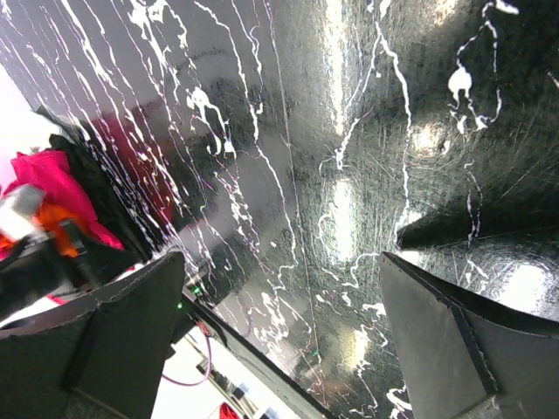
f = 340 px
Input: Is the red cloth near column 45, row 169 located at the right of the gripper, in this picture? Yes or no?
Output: no
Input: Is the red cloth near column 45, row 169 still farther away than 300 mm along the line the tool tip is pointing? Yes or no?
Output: no
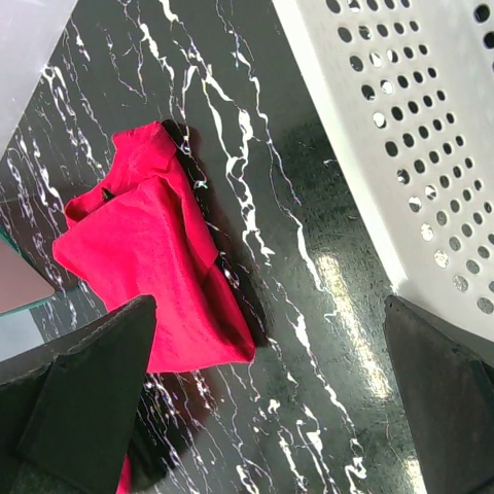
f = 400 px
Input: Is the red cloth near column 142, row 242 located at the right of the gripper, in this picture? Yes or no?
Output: no
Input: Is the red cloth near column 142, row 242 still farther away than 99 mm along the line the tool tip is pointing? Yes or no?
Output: yes
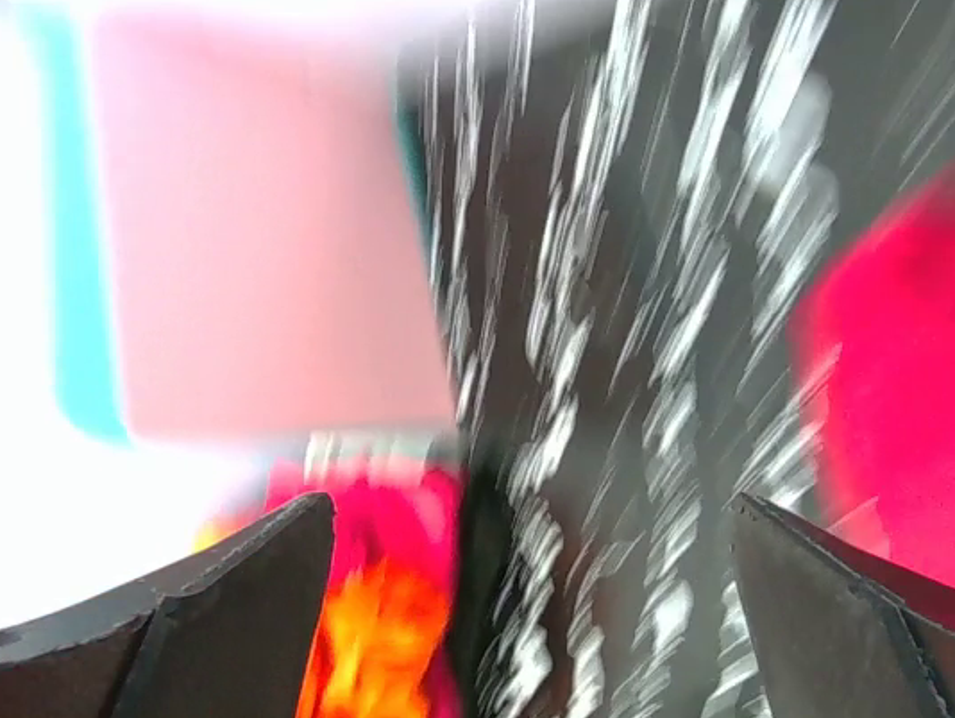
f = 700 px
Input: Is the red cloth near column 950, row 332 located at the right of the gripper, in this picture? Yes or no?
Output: yes
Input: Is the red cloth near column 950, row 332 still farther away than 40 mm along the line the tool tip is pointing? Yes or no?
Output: yes
